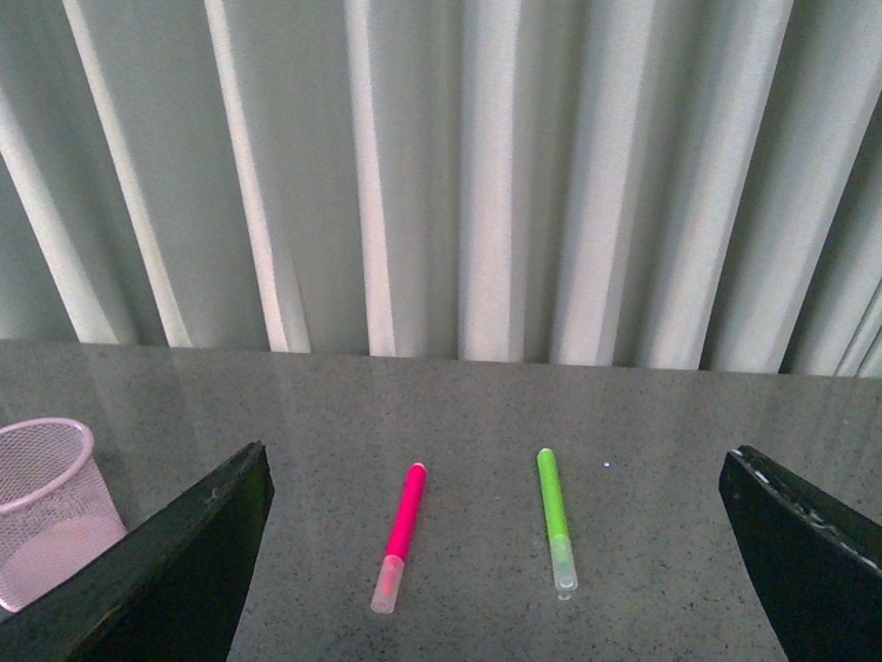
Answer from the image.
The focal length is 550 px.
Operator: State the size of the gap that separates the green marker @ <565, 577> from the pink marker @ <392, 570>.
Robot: around 9.6 cm
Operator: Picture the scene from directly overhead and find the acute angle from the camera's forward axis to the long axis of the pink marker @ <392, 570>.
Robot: around 10 degrees
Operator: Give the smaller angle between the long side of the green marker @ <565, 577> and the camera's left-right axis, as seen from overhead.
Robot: around 88 degrees
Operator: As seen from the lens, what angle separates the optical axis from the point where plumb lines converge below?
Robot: around 62 degrees
